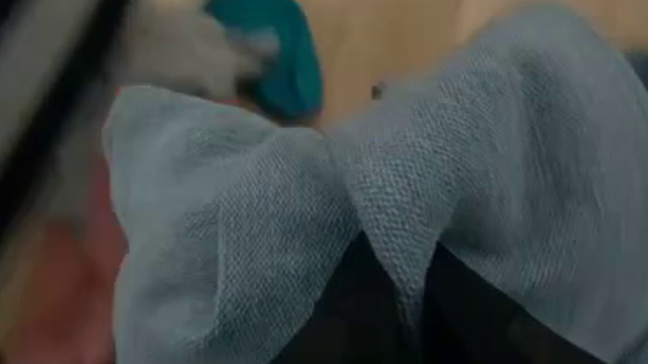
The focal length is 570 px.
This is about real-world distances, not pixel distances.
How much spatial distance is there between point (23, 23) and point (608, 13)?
0.441 m

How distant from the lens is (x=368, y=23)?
476 mm

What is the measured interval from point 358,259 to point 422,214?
0.013 metres

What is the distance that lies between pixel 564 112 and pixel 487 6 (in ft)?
1.301

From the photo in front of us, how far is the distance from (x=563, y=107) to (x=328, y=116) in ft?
1.080

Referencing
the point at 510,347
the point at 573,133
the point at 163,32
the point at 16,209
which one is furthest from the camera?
the point at 163,32

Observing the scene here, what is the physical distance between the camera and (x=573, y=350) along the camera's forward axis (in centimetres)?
6.4

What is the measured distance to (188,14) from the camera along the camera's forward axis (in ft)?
1.466

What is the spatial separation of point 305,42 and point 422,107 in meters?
0.360

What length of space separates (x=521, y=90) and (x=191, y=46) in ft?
1.146

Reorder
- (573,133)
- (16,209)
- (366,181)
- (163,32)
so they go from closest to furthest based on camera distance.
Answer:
(366,181) < (573,133) < (16,209) < (163,32)

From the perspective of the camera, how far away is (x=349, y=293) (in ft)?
0.263

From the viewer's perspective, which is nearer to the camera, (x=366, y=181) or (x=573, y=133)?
(x=366, y=181)

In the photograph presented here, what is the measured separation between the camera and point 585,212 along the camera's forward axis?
0.394 feet

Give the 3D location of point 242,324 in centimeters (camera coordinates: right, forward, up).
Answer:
(-1.4, 10.2, -2.5)

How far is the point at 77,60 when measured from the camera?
1.191 feet

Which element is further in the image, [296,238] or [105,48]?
[105,48]

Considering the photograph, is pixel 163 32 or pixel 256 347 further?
pixel 163 32

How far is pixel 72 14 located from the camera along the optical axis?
33.9 centimetres

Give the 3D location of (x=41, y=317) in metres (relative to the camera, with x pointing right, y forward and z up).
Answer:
(-0.186, 0.386, -0.089)

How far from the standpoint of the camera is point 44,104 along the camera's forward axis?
1.123ft

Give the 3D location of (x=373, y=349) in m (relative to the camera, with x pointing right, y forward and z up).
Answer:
(0.006, 0.065, -0.019)

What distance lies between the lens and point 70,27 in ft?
1.117
